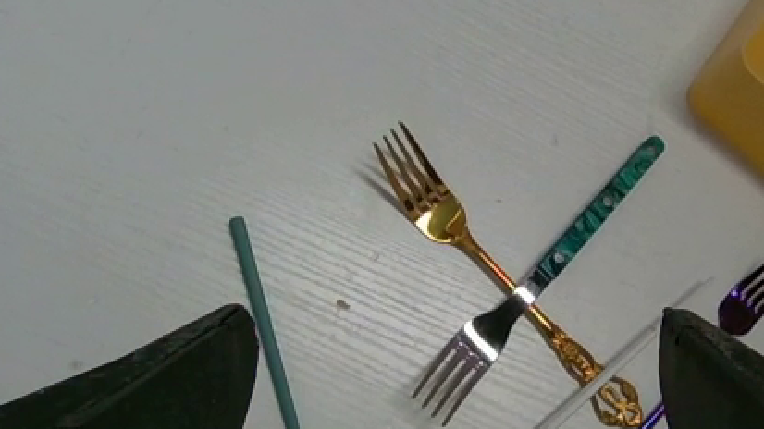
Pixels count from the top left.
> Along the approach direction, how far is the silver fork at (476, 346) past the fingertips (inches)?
4.4
